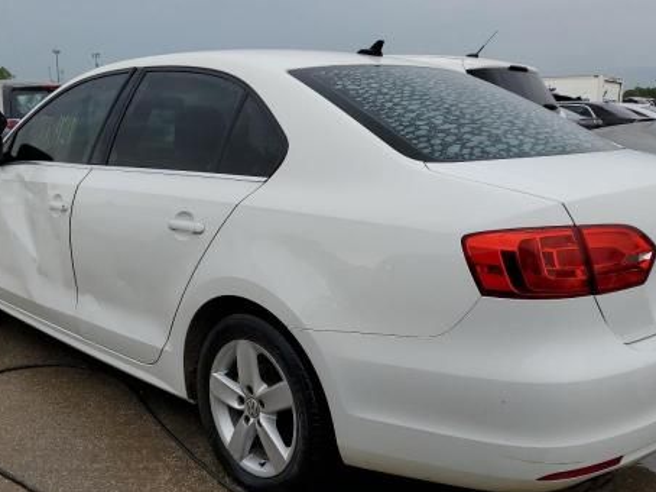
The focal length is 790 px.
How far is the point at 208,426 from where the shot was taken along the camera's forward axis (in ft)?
9.47

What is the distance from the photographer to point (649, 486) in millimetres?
2824

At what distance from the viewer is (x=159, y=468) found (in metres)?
2.97

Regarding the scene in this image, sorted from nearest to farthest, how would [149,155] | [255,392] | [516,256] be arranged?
1. [516,256]
2. [255,392]
3. [149,155]

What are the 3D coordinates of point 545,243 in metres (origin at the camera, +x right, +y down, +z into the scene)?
(0.56, -0.01, 2.01)

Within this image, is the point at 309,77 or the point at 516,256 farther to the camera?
the point at 309,77

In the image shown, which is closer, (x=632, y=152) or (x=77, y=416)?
(x=632, y=152)

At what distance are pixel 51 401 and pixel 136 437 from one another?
0.60m

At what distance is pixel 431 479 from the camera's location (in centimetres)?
225

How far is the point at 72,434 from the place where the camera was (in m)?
3.25

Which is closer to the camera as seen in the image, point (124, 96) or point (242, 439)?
point (242, 439)

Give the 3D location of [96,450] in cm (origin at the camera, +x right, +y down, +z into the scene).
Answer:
(-92, 81, 311)

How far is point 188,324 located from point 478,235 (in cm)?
124

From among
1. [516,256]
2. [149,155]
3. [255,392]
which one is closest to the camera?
[516,256]

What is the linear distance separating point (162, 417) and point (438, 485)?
1.29m

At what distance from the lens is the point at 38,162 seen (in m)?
3.81

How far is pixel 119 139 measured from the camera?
11.0ft

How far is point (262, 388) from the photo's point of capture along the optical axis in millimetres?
2631

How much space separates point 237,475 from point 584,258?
4.81 feet

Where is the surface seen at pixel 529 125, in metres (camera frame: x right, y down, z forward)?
(0.74, -0.44, 2.89)

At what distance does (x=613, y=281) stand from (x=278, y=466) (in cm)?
125

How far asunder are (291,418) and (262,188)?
0.78 m

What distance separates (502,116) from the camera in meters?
2.89
